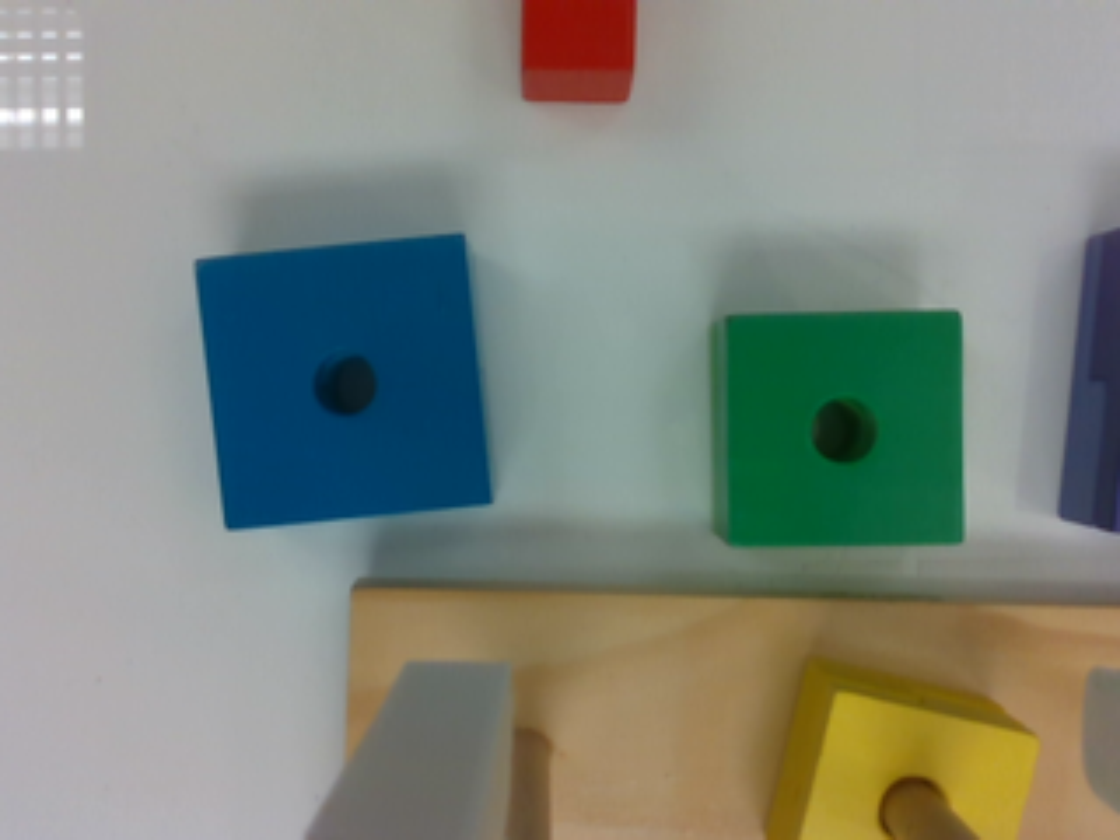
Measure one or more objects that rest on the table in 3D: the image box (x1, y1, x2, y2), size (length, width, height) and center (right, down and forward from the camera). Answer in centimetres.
blue square block: [196, 234, 490, 528], [6.9, 6.8, 2.9], [-5.5, -1.0, 28.9] cm
green square block: [714, 312, 966, 546], [6.1, 5.9, 3.0], [7.1, 0.2, 28.9] cm

